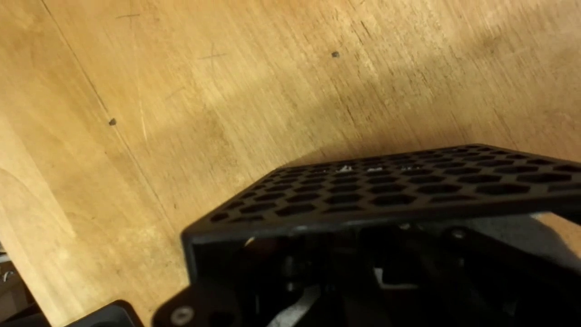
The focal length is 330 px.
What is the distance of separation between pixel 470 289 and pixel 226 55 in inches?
7.92

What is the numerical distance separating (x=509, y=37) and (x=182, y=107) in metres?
0.216

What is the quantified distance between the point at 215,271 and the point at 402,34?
0.183 metres

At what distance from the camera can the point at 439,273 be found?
0.092m

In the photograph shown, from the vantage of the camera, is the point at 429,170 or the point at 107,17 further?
the point at 107,17

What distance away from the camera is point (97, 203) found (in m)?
0.263

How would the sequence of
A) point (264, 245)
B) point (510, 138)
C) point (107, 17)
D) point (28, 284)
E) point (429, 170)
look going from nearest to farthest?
1. point (264, 245)
2. point (429, 170)
3. point (510, 138)
4. point (107, 17)
5. point (28, 284)

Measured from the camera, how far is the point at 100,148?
0.839 feet

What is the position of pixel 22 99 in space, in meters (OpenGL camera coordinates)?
(-0.212, 0.052, -0.261)

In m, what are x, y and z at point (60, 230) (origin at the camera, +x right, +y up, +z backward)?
(-0.189, -0.053, -0.272)

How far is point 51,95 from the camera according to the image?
256 mm

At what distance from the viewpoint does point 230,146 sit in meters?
0.238

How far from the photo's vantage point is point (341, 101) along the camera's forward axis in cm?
22.1

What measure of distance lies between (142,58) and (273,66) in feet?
0.319

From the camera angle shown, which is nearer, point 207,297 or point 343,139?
point 207,297

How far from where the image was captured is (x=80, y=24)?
0.801ft

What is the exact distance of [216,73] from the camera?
0.232m

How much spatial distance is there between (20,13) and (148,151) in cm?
14.2

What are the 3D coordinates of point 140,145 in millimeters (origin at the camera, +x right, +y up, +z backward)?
(-114, 15, -250)

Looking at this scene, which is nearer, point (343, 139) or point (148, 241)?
point (343, 139)

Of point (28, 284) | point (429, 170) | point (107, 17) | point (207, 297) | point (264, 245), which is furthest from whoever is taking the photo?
point (28, 284)

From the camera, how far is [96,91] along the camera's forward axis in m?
0.250

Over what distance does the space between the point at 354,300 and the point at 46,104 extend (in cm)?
28.3
